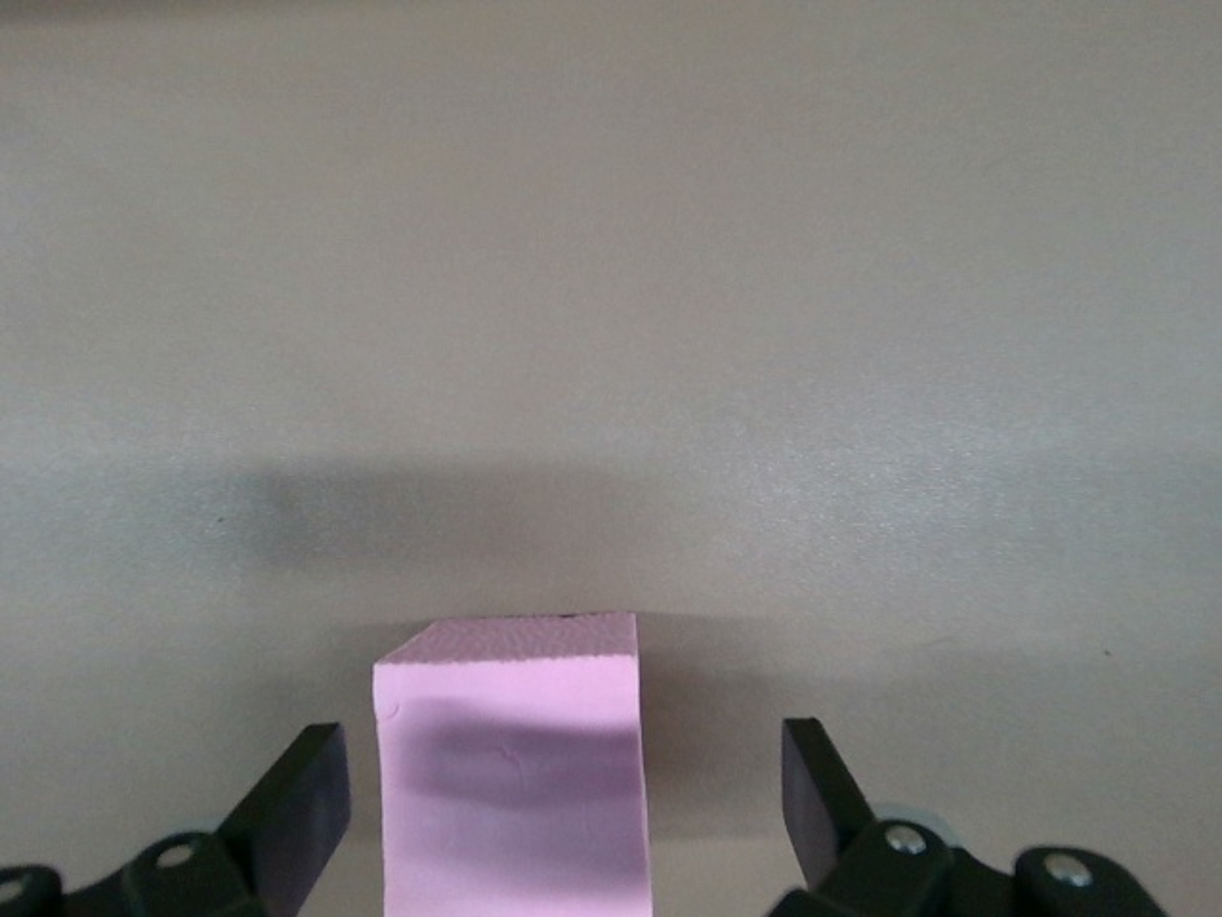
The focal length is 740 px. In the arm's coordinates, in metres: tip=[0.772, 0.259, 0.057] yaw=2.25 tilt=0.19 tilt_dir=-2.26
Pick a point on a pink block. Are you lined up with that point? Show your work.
Pink block: at (512, 767)
Where the gripper would land: (566, 730)
Gap right in the picture ≈ -0.011 m
Gap up in the picture ≈ -0.007 m
Picture right, in the arm's axes = (cos(yaw), sin(yaw)) = (cos(2.25), sin(2.25)) = (-0.628, 0.778)
Picture up, in the arm's axes = (-sin(yaw), cos(yaw)) = (-0.778, -0.628)
Move = gap right · picture right + gap up · picture up = -0.011 · (-0.628, 0.778) + (-0.007) · (-0.778, -0.628) = (0.012, -0.004) m
Target = tip + move = (0.772, 0.259) + (0.012, -0.004) = (0.784, 0.255) m
Length of the move = √(0.012² + (-0.004)²) = 0.013 m
Lined up (within 0.02 m)? 0.013 < 0.02, so yes
